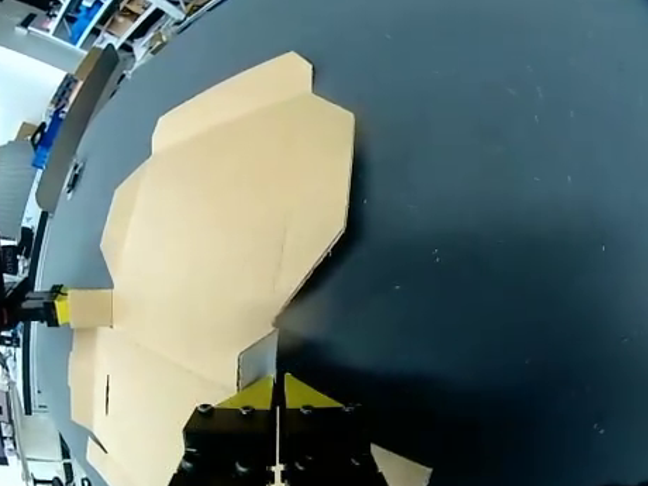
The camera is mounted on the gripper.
In this image, the depth of pixel (503, 431) is roughly 80mm.
Pixel (426, 164) has a depth from the camera of 125mm.
The distance of pixel (358, 147) from pixel (272, 383) is about 115mm.
